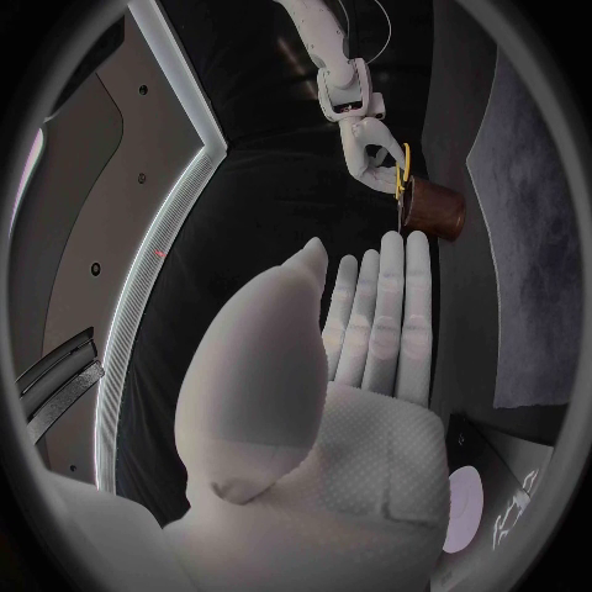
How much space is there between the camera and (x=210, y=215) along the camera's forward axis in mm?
1128

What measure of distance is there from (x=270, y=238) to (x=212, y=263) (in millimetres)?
405

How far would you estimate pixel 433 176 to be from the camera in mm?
339

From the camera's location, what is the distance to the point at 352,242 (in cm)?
75.2

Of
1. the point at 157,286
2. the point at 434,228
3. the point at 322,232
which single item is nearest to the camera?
the point at 434,228

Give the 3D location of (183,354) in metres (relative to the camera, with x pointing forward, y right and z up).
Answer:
(0.840, -0.688, -0.275)

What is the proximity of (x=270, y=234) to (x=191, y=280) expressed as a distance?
59.8 cm

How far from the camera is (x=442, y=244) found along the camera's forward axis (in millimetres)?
290

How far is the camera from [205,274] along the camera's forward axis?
3.143ft

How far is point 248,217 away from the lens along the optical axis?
98.5 centimetres

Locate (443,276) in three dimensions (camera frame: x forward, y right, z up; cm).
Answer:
(27.4, 30.8, 3.4)

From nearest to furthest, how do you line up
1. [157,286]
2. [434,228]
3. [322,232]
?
[434,228] < [322,232] < [157,286]

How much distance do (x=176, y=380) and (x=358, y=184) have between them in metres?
1.412

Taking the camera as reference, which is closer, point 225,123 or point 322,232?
point 322,232

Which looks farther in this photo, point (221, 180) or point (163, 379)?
point (221, 180)

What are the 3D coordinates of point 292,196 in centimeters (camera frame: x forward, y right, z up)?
(93.0, -3.1, 48.1)

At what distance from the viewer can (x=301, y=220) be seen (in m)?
0.862

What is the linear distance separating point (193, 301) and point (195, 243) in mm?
390

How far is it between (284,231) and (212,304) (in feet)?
1.689

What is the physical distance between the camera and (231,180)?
3.895 feet

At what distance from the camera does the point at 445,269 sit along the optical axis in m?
0.266

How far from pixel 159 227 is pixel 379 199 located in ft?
5.342

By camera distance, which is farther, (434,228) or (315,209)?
(315,209)
